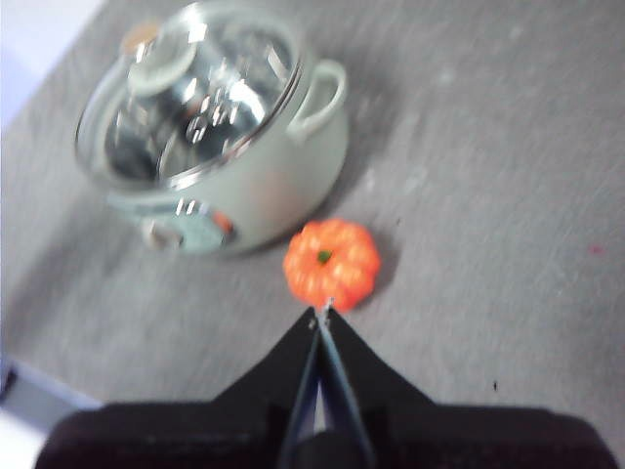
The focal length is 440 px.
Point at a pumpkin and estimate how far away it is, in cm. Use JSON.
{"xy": [332, 265], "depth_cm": 36.0}
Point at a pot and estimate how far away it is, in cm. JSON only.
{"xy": [265, 191], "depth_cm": 37.6}
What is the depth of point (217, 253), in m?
0.43
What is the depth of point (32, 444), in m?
0.44
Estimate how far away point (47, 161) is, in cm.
69.1
